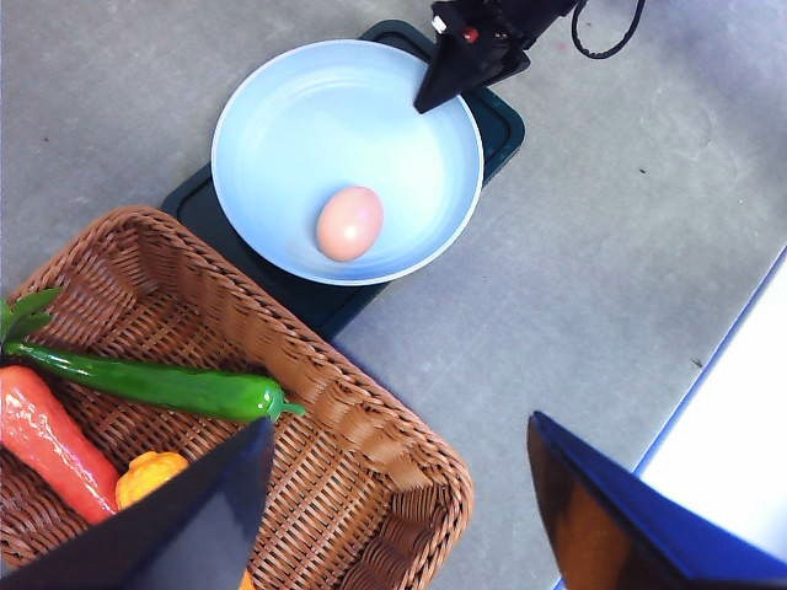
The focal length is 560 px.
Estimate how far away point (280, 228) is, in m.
0.42
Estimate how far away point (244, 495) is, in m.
0.10
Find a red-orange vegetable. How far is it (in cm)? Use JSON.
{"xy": [48, 436], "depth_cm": 32.6}
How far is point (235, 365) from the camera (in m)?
0.39
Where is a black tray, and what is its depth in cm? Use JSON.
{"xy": [499, 124], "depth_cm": 47.3}
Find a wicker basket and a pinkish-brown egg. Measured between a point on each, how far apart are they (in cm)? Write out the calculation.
Wicker basket: at (368, 430), depth ≈ 35.6 cm
Pinkish-brown egg: at (349, 224), depth ≈ 39.4 cm
Difference across the image ≈ 13.8 cm
Depth difference = 39.4 - 35.6 = 3.8 cm
Total distance = √(difference across the image² + depth difference²) = √(13.8² + 3.8²) = 14.3 cm
